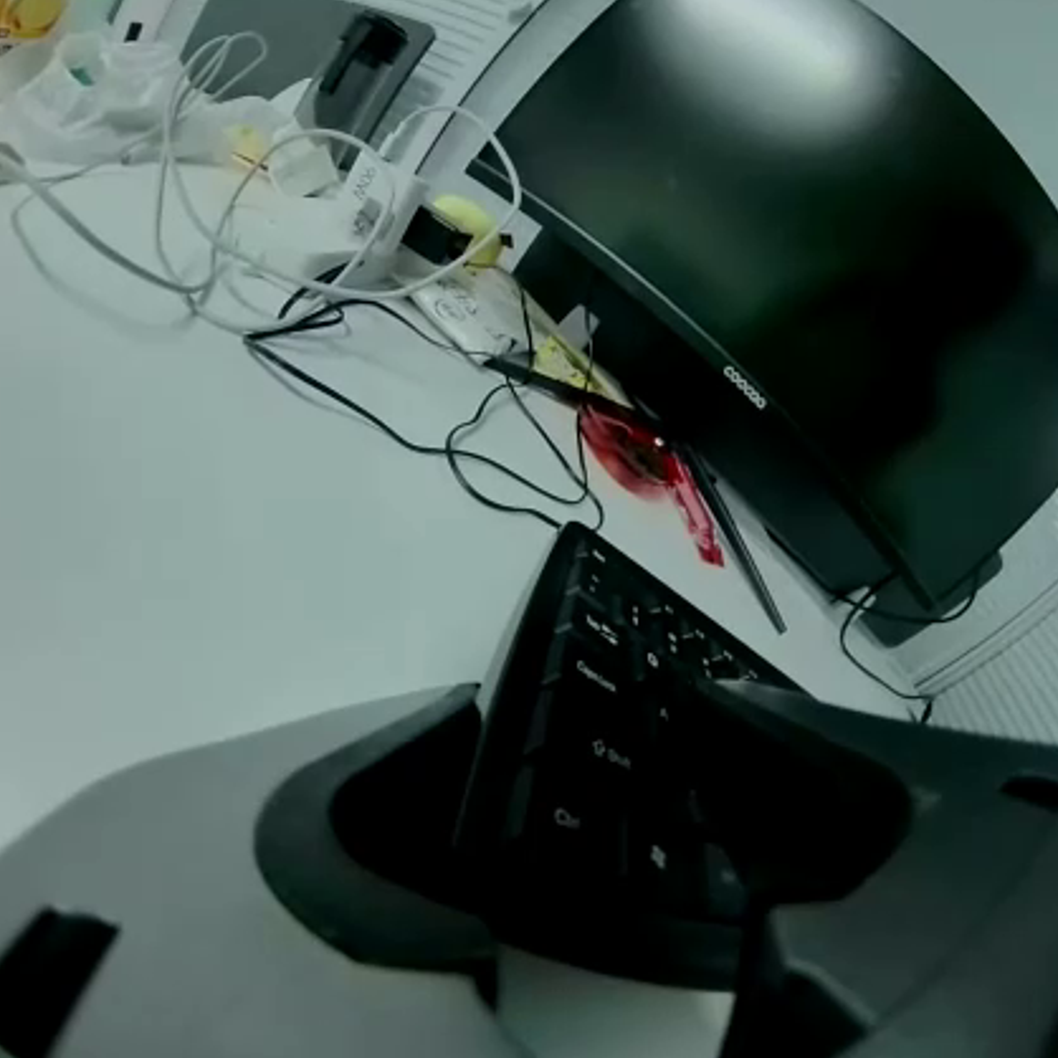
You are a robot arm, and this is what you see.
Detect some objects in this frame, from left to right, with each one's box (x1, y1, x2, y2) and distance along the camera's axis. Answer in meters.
- white power strip: [233, 154, 425, 289]; 0.163 m
- yellow tape roll: [433, 195, 504, 268]; 0.317 m
- red plastic wrapper: [580, 405, 724, 567]; 0.291 m

